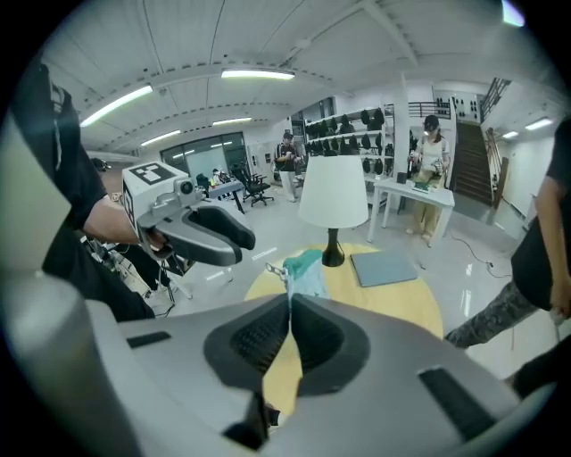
Is the point at (349, 206) or is the point at (365, 151) the farther one from the camera?
The point at (365, 151)
Which is the far one, the point at (238, 113) or the point at (293, 245)?
The point at (238, 113)
How far is it from the point at (365, 151) over to the point at (208, 211)? Round it.
2.8 m
quick check: the point at (217, 190) or the point at (211, 147) closer to cam?
The point at (217, 190)
If you stretched a string from the point at (211, 147) straight to the point at (349, 206), how long would it be? Round it.
5.7 m
Find out if the point at (208, 211) is farther than 0.2 m from the camera
No
Tell me the distance between the point at (217, 190) and the point at (238, 113). Round it.
3.0 m
